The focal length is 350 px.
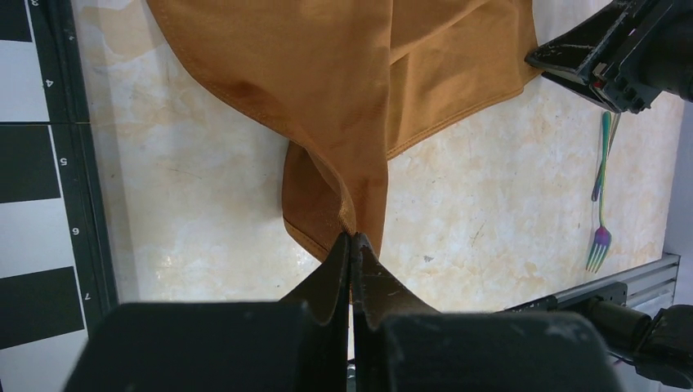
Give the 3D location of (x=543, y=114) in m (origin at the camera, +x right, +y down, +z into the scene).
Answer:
(0.213, -0.091, 0.392)

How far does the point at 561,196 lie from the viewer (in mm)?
432

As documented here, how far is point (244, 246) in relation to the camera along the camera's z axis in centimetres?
24.3

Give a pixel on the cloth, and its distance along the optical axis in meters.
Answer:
(343, 73), 0.241 meters

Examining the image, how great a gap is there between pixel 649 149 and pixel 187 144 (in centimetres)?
64.4

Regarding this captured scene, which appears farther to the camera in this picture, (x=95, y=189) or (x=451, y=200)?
(x=451, y=200)

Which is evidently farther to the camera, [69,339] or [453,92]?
[453,92]

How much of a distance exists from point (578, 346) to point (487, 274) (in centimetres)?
37.7

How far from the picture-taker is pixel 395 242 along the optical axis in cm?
31.0

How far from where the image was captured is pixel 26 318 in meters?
0.171

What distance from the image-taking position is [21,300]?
0.170 metres

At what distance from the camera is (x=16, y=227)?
165 millimetres

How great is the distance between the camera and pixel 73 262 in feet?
0.585

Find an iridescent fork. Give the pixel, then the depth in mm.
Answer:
[602, 188], 479 mm

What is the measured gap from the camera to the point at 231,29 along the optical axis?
0.701 ft

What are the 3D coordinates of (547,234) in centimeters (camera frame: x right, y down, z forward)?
(23.8, 4.7, 42.7)

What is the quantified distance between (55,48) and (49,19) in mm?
13

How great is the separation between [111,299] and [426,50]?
283 millimetres

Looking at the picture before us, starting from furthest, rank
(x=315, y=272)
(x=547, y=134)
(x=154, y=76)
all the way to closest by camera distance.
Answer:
(x=547, y=134)
(x=154, y=76)
(x=315, y=272)
